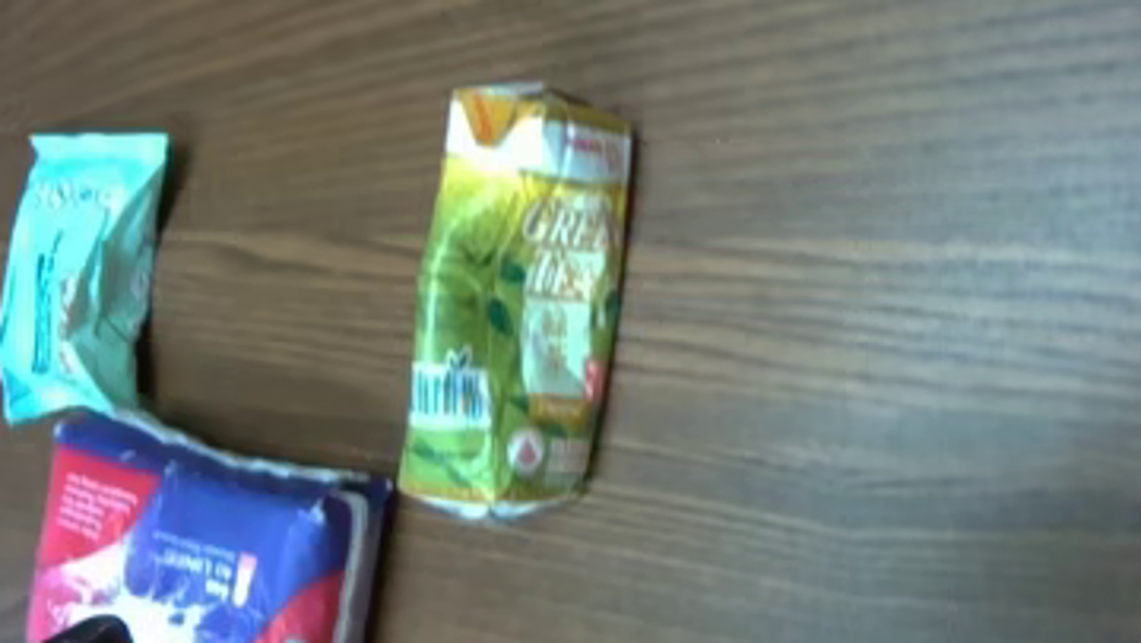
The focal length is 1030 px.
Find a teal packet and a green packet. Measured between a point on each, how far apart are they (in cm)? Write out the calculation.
Teal packet: pixel (83, 242), depth ≈ 42.7 cm
Green packet: pixel (521, 273), depth ≈ 33.2 cm
Difference across the image ≈ 19.4 cm
Depth difference = 42.7 − 33.2 = 9.5 cm
Straight-line distance = √(difference across the image² + depth difference²) = √(19.4² + 9.5²) = 21.6 cm
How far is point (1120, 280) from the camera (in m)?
0.30
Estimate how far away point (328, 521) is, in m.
0.35
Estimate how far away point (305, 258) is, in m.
0.42
